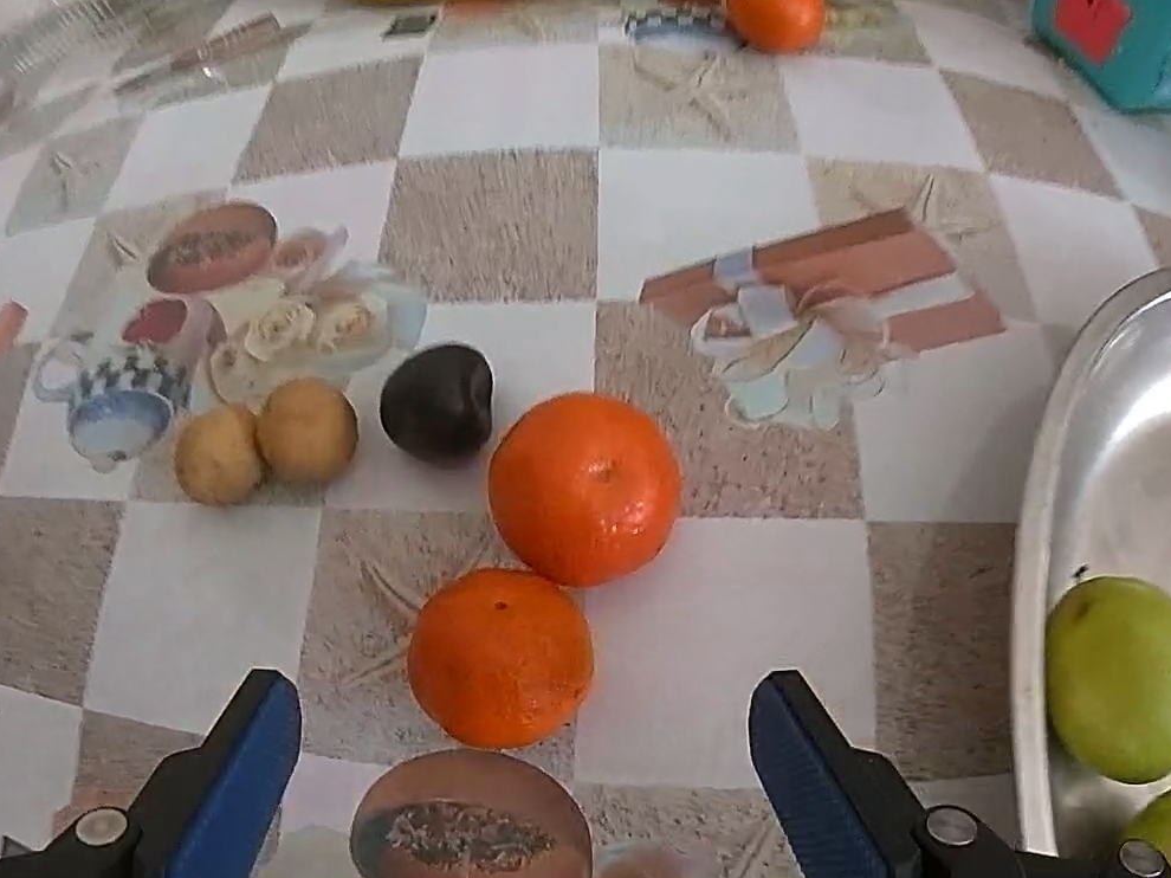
Suppose someone rolled the dark round fruit at (434, 406) directly at the green apple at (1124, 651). Would it head toward the left or right of the photo? right
Picture this frame reflected across its vertical center line. On which side of the dark round fruit at (434, 406), left or right, does the green apple land? left
First claim: the green apple is not nearer the camera than the dark round fruit at (434, 406). Second claim: the dark round fruit at (434, 406) is not nearer the camera than the green apple. Which is mistaken, the first claim or the second claim? the first claim
If this photo were rotated 180 degrees, which would then sit nearer the top edge, the green apple or the dark round fruit at (434, 406)? the green apple
